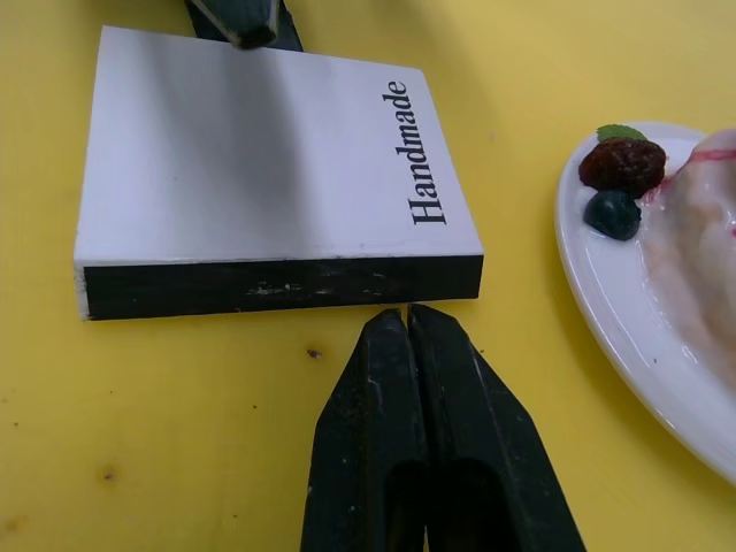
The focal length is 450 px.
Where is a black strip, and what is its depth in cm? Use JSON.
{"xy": [159, 290], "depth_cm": 8.4}
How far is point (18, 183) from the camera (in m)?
0.094
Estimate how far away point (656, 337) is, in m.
0.104
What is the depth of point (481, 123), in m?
0.145
